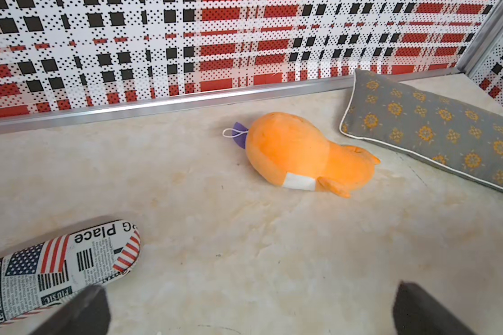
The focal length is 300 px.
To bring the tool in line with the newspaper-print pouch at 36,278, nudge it left.
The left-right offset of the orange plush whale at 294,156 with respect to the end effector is six centimetres to the right.
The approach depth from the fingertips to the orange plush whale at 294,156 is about twenty-eight centimetres.
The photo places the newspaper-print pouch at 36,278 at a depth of thirty-one centimetres.
